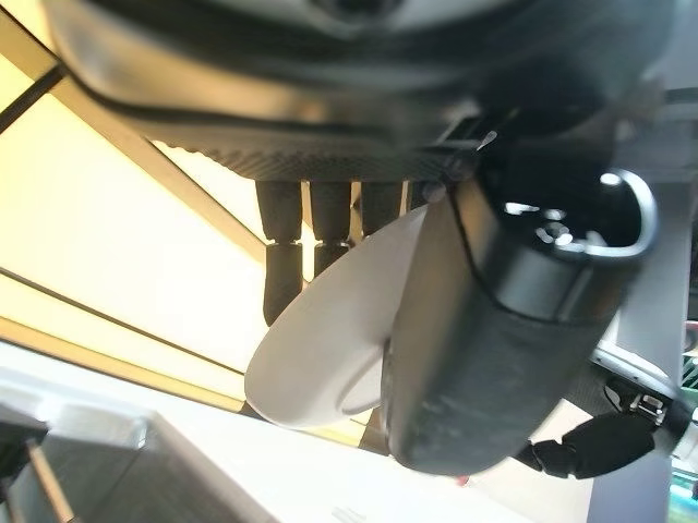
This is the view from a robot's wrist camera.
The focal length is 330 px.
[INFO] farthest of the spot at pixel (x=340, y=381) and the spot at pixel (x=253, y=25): The spot at pixel (x=340, y=381)
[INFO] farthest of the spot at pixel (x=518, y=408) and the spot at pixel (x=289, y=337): The spot at pixel (x=289, y=337)
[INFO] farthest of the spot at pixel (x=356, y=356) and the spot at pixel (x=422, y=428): The spot at pixel (x=356, y=356)
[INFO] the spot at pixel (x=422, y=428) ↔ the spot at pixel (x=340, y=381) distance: 4.1 centimetres
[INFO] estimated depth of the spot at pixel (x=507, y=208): 5.4 centimetres
